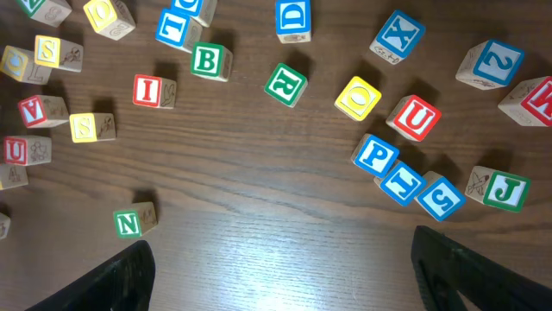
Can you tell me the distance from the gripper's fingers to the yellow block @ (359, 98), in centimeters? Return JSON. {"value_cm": 18.8}
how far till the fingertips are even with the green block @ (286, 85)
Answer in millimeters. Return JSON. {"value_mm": 186}
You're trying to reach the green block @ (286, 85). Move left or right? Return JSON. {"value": "right"}
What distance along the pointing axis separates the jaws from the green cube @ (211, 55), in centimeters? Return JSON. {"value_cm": 20.6}
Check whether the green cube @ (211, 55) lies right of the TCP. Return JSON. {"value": false}
